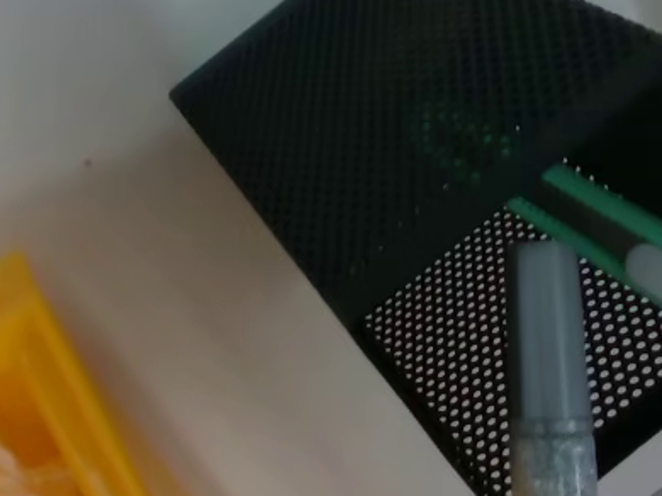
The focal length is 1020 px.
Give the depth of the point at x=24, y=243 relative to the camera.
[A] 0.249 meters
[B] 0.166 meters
A
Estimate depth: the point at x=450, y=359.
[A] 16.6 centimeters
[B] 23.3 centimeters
B
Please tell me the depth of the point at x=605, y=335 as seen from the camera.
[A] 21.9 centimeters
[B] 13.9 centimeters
A
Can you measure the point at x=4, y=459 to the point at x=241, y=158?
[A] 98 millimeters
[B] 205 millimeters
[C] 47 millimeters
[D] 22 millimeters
A
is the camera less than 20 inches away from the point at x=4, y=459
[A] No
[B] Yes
B
